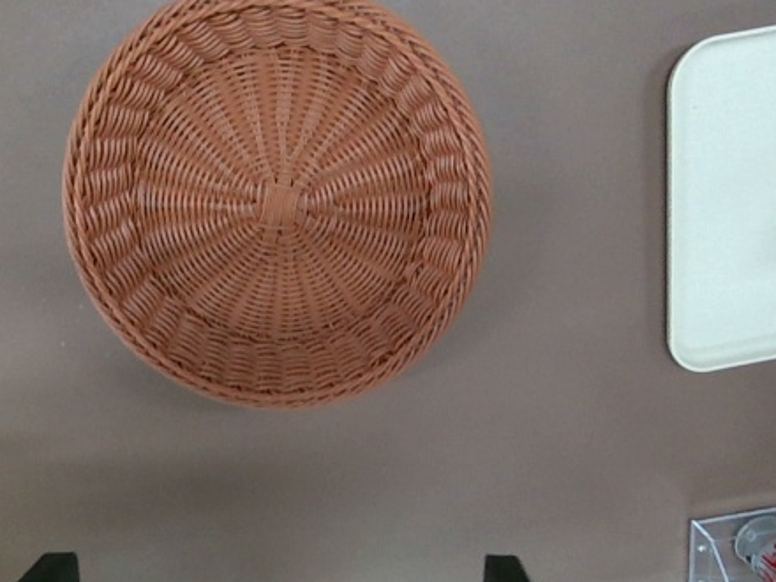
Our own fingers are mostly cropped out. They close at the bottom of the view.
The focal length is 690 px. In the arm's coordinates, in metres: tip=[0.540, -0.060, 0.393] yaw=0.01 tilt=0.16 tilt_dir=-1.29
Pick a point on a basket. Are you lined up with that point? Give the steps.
Basket: at (277, 189)
Spot straight below the gripper: (296, 256)
Offset right in the picture ≈ -0.012 m
Offset up in the picture ≈ 0.050 m
Picture right, in the arm's axes = (cos(yaw), sin(yaw)) = (cos(0.01), sin(0.01)) = (1.000, 0.010)
Picture up, in the arm's axes = (-sin(yaw), cos(yaw)) = (-0.010, 1.000)
Move = offset right × picture right + offset up × picture up = -0.012 × (1.000, 0.010) + 0.050 × (-0.010, 1.000) = (-0.013, 0.050) m
Target = tip + move = (0.540, -0.060) + (-0.013, 0.050) = (0.527, -0.010) m
Length of the move = √((-0.013)² + 0.050²) = 0.052 m
Lined up (within 0.02 m)? 0.052 ≥ 0.02, so no
